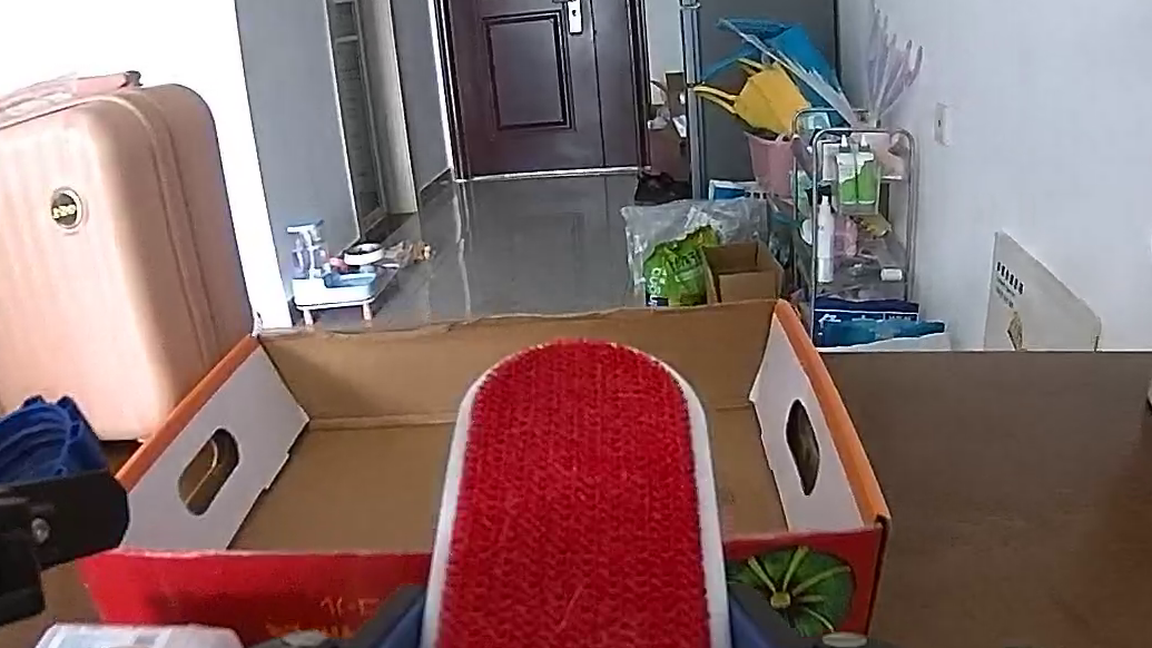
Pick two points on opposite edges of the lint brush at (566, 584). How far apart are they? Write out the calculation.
Real size ≈ 4.7 cm
Opposite edges: (429, 580), (726, 590)
Size in pixels = sqrt((726 - 429)^2 + (590 - 580)^2) = 297 px
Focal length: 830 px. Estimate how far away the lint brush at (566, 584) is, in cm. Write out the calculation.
Depth = focal length * real size / size in pixels = 830 * 4.7 / 297 = 13.1 cm
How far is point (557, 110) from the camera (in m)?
4.48
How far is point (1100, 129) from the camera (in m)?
0.91
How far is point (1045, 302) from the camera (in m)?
1.12
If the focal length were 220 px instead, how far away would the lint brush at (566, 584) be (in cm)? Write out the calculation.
Depth = focal length * real size / size in pixels = 220 * 4.7 / 297 = 3.5 cm
